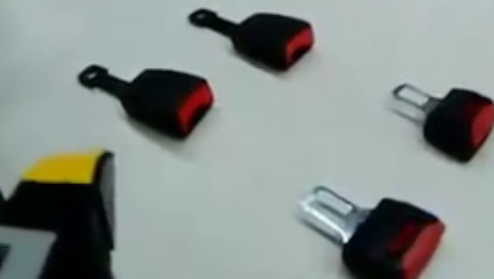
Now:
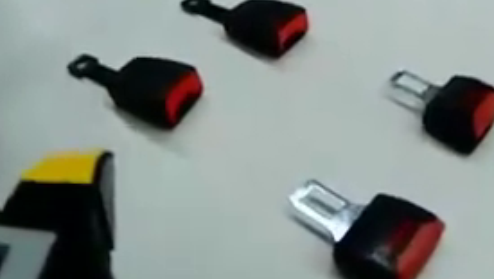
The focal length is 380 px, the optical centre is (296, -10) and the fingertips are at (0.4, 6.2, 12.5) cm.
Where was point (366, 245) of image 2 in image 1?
[372, 246]
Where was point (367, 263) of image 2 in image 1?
[374, 262]
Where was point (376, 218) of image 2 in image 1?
[381, 221]
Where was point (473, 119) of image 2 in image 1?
[471, 129]
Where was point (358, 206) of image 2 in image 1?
[364, 210]
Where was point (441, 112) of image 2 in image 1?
[441, 122]
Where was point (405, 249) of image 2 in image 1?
[409, 249]
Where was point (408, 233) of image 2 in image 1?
[411, 235]
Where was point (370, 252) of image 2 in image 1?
[377, 253]
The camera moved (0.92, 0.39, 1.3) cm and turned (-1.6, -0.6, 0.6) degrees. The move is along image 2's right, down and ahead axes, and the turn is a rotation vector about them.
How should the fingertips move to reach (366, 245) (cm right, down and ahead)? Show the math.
In image 1: (372, 246)
Lens distortion: too large to triangulate
Estimated depth ≈ 15.5 cm
Right of the camera ≈ 3.5 cm
Down from the camera ≈ 12.6 cm
Offset = (right, down, depth) - fingertips = (3.5, 12.6, 15.5) - (0.4, 6.2, 12.5) = (3.1, 6.4, 3.0) cm
Between the fingers? no
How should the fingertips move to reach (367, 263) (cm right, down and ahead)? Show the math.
In image 1: (374, 262)
Lens distortion: too large to triangulate
Estimated depth ≈ 14.8 cm
Right of the camera ≈ 3.5 cm
Down from the camera ≈ 13.3 cm
Offset = (right, down, depth) - fingertips = (3.5, 13.3, 14.8) - (0.4, 6.2, 12.5) = (3.1, 7.1, 2.3) cm
Between the fingers? no
